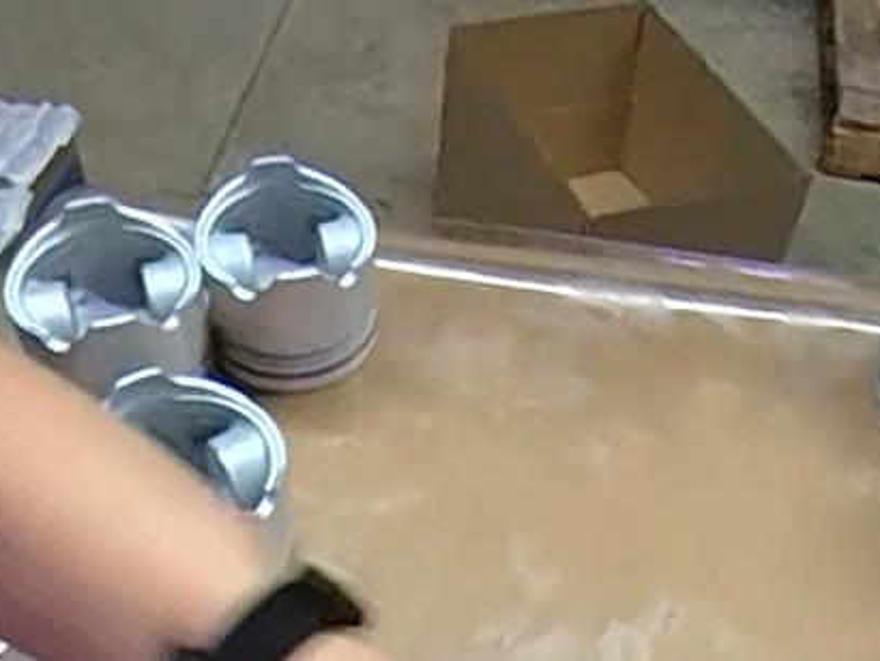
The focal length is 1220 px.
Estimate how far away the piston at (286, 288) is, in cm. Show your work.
Edge pixels: (285, 154), (285, 393)
True size ≈ 12.9 cm
Apparent size = 393 − 154 = 239 px
Depth = focal length × true size ÷ apparent size = 1220 × 12.9 ÷ 239 = 65.8 cm
